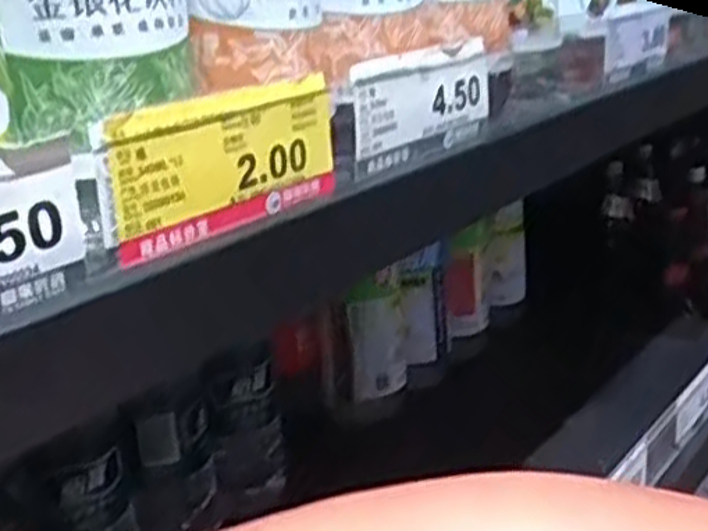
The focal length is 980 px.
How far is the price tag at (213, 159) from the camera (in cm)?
28.5
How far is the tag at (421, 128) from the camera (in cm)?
37.0
